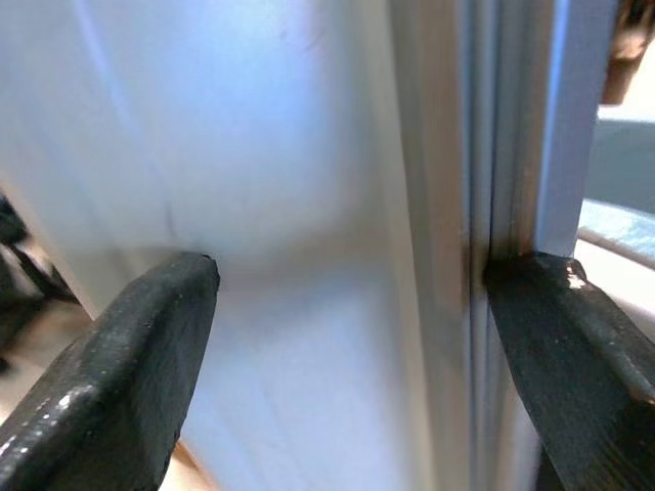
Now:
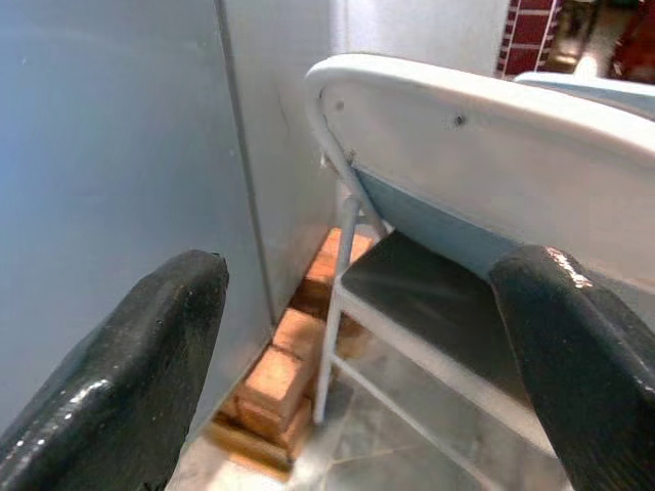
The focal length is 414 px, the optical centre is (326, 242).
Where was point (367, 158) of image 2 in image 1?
hidden
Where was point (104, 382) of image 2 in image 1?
on the gripper
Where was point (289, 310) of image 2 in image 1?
hidden
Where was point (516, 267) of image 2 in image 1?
on the gripper
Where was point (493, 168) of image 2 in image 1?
hidden
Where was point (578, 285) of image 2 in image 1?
on the gripper
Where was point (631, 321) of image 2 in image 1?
on the gripper
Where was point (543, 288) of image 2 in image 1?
on the gripper
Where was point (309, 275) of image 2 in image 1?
hidden
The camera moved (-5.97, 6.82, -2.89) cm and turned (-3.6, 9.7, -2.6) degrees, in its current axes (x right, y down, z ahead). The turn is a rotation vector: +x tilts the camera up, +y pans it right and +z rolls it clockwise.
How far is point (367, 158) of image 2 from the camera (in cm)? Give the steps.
Same point in image 1: hidden, so can't triangulate
Estimated depth ≈ 45.7 cm
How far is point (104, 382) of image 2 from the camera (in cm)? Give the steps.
Same point in image 1: it moves with the camera, so can't triangulate
Estimated depth ≈ 5.7 cm
